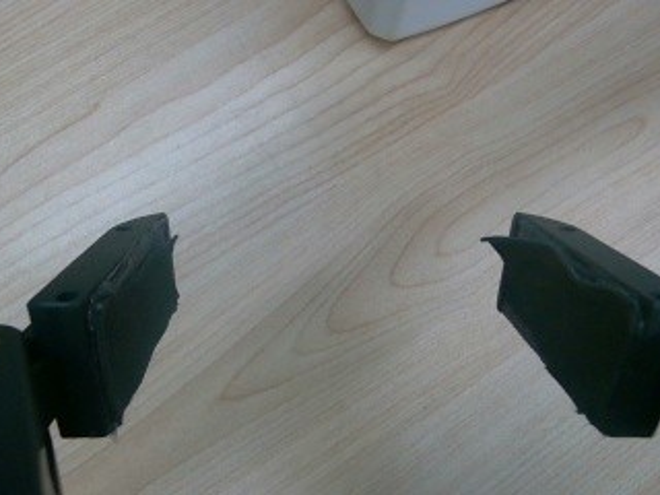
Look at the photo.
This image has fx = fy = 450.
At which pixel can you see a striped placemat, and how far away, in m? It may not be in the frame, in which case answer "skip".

skip

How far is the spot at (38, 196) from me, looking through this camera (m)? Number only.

0.173

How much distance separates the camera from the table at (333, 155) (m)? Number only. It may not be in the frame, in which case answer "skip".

0.184

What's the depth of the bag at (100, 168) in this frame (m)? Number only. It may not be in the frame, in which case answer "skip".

skip

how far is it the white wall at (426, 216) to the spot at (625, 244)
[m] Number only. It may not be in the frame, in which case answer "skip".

skip

